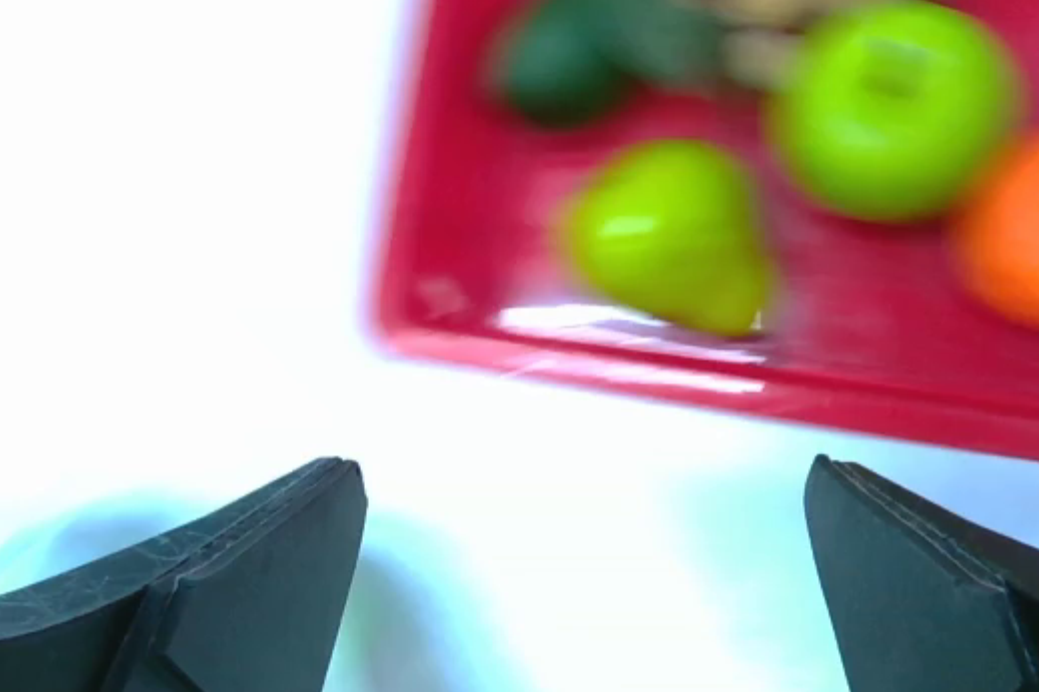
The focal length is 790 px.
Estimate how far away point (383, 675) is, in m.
0.39
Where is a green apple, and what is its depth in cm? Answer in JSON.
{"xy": [893, 105], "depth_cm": 27.8}
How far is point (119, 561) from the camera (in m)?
0.09
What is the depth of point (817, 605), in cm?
34.0
